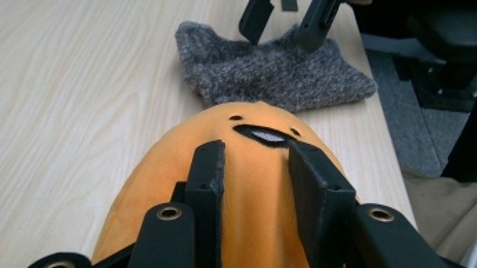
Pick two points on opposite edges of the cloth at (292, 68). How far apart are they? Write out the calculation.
Real size ≈ 16.6 cm
Opposite edges: (181, 63), (359, 72)
Size in the image = sqrt((359 - 181)^2 + (72 - 63)^2) = 178 px
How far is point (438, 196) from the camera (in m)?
0.320
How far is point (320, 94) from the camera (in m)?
0.269
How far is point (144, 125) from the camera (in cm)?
26.7
